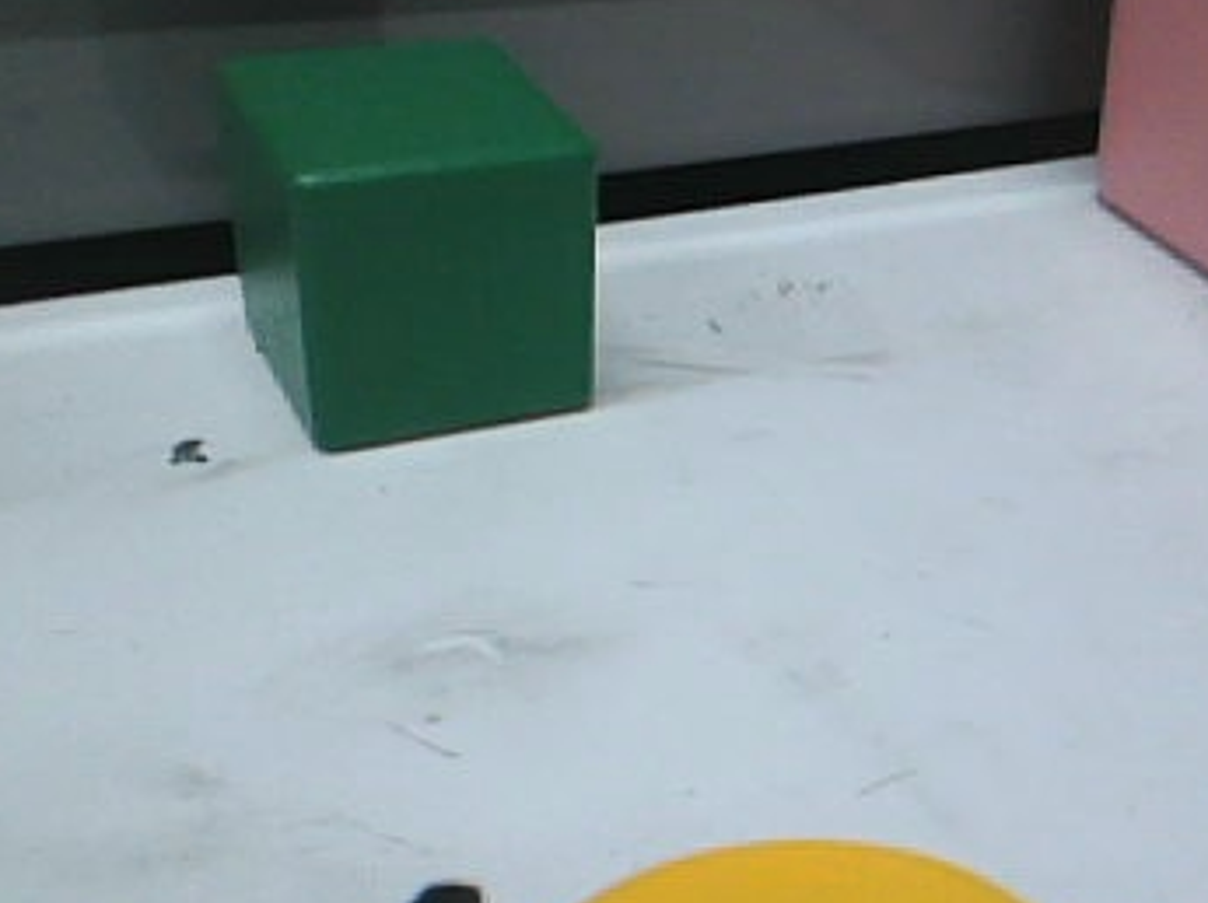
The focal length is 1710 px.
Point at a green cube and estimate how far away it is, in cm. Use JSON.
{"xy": [411, 194], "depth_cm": 26.4}
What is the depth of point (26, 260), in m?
0.316
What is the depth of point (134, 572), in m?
0.256
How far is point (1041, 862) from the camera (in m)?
0.227
